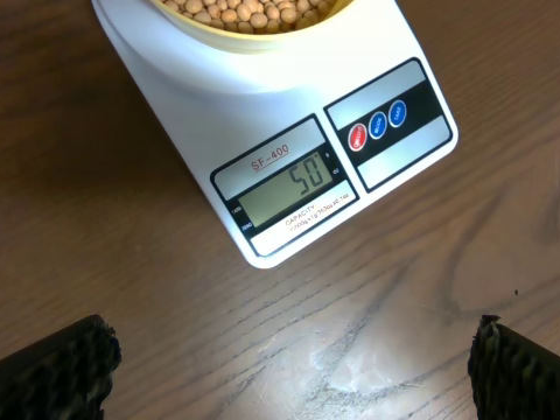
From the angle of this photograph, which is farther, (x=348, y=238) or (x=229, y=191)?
(x=348, y=238)

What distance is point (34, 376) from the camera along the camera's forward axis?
0.072m

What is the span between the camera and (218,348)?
0.723ft

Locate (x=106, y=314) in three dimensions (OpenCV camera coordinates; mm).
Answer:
(-95, 58, 212)

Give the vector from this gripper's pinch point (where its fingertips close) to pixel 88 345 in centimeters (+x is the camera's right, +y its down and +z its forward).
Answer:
(-4.8, -0.2, -0.6)

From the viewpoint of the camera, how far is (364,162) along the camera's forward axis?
0.713 ft

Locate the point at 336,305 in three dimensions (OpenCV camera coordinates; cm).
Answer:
(3.5, 5.8, 23.1)

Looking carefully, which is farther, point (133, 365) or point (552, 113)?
point (552, 113)

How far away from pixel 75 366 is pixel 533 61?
0.315 metres

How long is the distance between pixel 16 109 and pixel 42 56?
3.2 centimetres

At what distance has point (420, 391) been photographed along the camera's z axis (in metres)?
0.237

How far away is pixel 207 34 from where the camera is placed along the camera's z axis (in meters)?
0.158

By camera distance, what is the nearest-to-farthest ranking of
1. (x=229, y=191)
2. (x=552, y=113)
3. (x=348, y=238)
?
1. (x=229, y=191)
2. (x=348, y=238)
3. (x=552, y=113)

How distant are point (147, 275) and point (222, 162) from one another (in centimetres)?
7.7

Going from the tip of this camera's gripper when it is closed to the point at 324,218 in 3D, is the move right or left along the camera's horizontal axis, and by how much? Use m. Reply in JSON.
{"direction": "right", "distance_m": 0.022}

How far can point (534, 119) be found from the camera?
0.837 ft

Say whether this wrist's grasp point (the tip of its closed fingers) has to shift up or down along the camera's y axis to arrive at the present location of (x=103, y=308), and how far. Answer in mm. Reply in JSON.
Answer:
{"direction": "down", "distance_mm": 20}

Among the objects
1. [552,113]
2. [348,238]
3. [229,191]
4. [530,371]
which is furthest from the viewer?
[552,113]

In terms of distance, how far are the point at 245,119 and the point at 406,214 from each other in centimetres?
11.7

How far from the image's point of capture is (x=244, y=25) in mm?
174

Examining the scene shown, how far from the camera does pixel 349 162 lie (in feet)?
0.707

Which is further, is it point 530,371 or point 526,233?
point 526,233

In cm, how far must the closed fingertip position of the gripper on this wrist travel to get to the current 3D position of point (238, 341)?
13.7

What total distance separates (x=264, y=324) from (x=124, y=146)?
5.11 inches

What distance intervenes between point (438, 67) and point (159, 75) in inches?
6.91

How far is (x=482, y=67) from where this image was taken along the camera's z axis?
250mm

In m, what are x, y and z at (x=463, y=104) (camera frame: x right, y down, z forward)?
(0.123, -0.071, 0.247)
